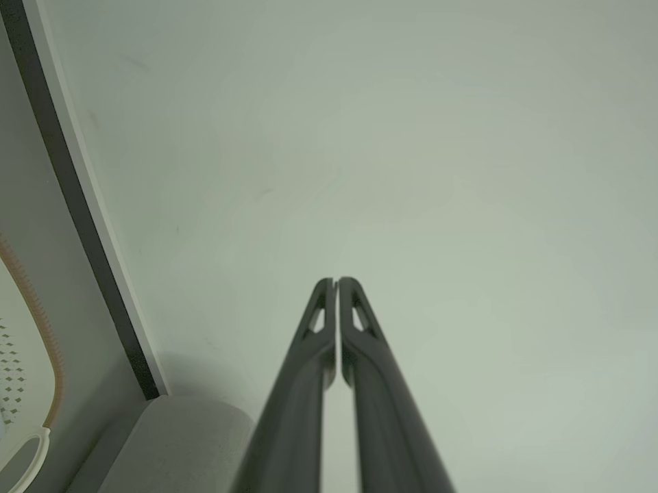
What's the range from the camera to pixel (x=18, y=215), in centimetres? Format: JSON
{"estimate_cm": 51.2}

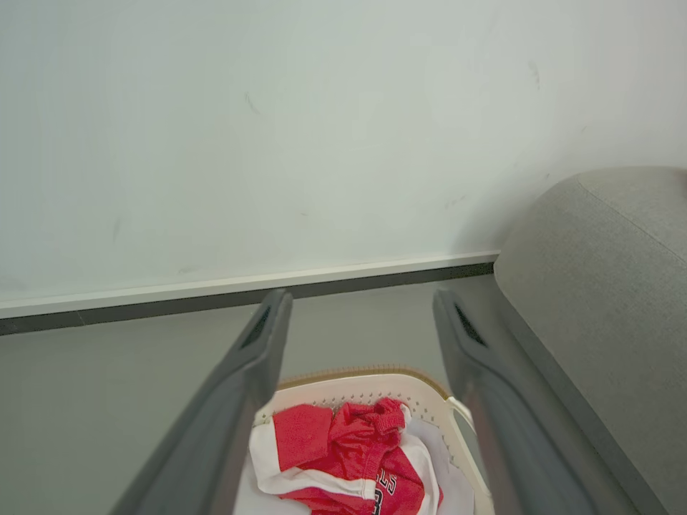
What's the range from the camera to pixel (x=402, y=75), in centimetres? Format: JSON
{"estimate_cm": 48.8}

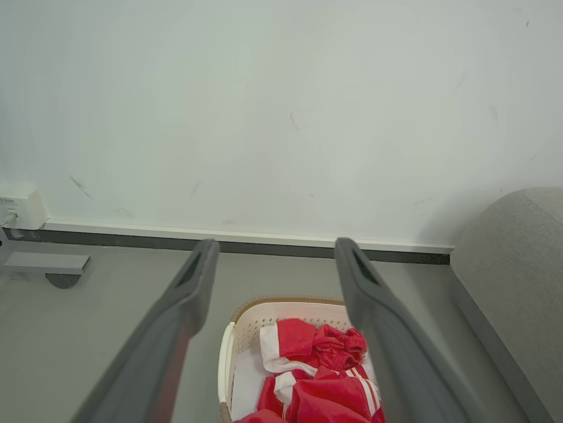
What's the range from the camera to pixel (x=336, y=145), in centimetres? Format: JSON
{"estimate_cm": 63.7}

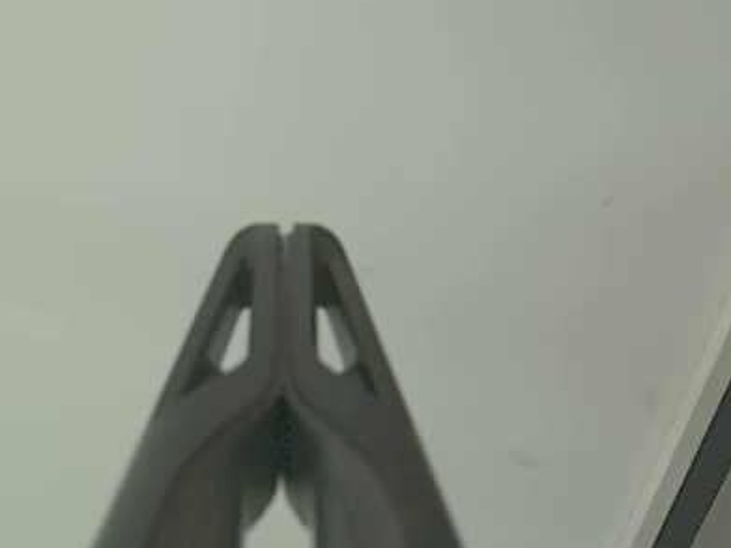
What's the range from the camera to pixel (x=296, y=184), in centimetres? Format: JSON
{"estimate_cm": 64.4}

